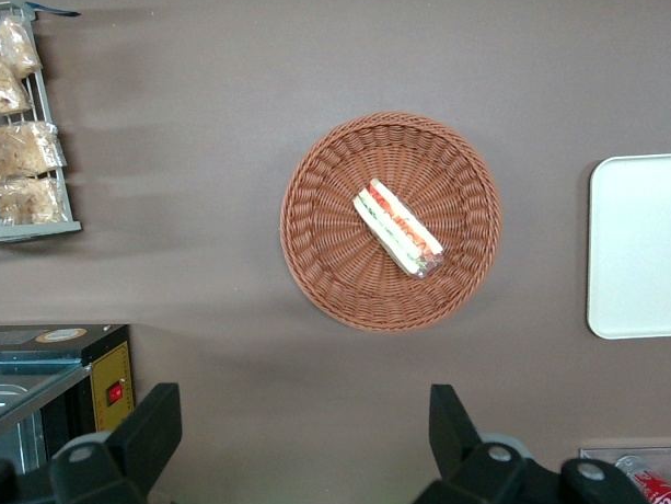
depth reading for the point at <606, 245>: 608 mm
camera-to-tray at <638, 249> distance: 607 mm
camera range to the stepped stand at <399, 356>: not visible
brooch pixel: brooch not found
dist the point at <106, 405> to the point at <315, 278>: 344 mm
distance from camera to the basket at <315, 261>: 607 mm
